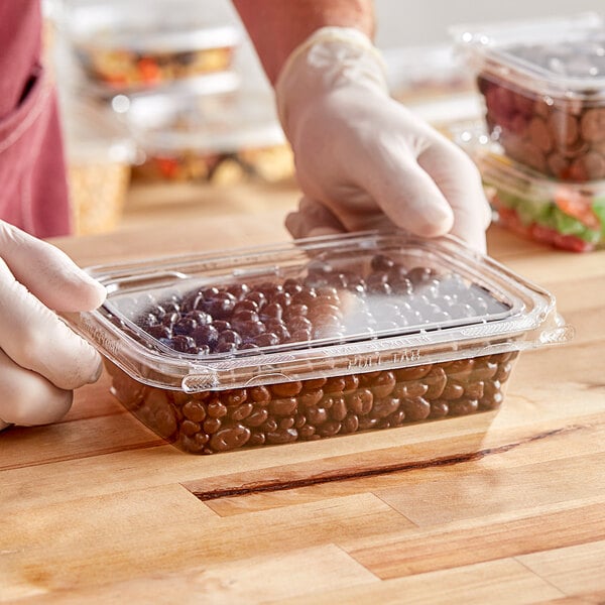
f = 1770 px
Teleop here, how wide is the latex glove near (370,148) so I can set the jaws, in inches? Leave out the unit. 3.2
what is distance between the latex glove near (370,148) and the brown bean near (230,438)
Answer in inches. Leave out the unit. 7.6
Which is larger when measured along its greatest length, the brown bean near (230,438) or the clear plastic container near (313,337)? clear plastic container
